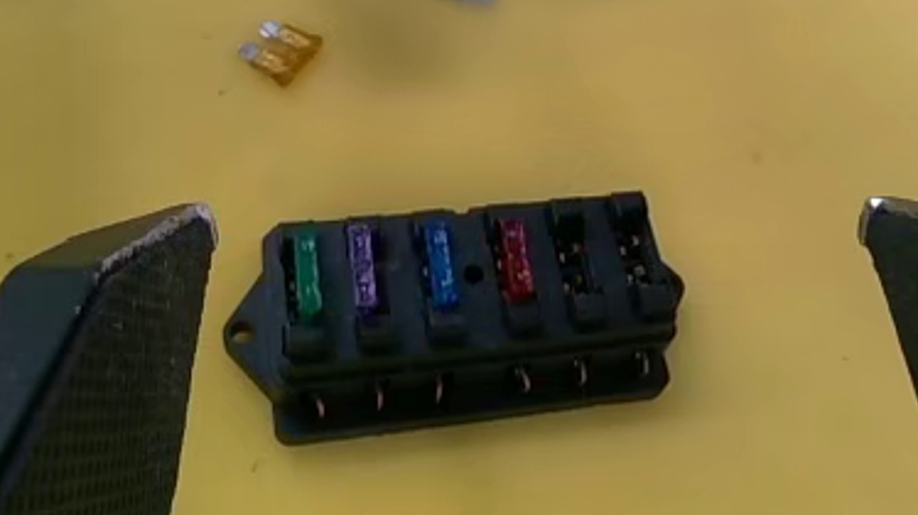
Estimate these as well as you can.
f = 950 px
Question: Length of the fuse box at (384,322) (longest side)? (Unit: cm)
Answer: My estimate is 10.5 cm.

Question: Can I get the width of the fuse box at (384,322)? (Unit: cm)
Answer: I'd put it at 4.7 cm.

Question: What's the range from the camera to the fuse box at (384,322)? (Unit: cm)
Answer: About 20.1 cm from the camera.

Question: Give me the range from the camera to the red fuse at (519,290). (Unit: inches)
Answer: Roughly 8.2 in from the viewpoint.

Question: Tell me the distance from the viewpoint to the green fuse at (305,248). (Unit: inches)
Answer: 8.2 in or so.

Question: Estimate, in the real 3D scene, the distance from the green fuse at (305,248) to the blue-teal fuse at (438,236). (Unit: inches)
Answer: I get 1.2 in.

